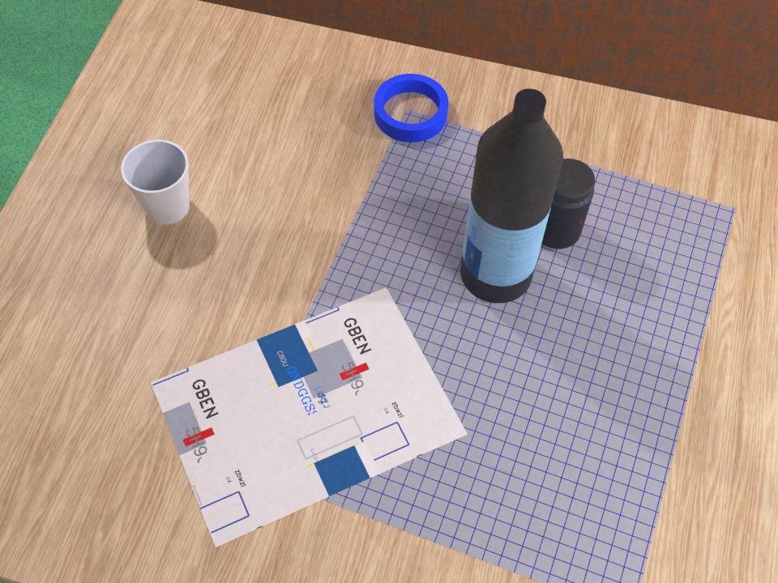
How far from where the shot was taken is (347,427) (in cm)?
112.0

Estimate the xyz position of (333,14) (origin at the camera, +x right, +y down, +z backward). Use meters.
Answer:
(-0.094, -0.467, -1.696)

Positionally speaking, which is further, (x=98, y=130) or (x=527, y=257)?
(x=98, y=130)

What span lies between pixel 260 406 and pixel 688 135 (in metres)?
0.67

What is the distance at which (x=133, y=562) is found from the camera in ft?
3.41

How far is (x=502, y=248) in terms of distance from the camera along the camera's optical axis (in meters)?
1.10

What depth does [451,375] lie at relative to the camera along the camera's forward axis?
115.4 centimetres

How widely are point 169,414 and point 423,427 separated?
284mm

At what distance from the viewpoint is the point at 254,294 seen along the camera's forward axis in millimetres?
1206

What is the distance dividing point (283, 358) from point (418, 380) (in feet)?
0.52

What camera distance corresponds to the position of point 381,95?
1.34m

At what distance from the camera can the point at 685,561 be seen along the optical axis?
1048mm

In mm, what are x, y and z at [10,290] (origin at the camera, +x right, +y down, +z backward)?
(-454, -1, -1205)

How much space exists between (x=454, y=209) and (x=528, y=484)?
37.0 cm

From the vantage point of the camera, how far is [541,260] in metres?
1.24

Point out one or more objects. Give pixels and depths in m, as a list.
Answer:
- jar (569, 205): 1.163 m

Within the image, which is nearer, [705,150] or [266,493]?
[266,493]

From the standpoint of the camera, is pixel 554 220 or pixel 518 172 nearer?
pixel 518 172
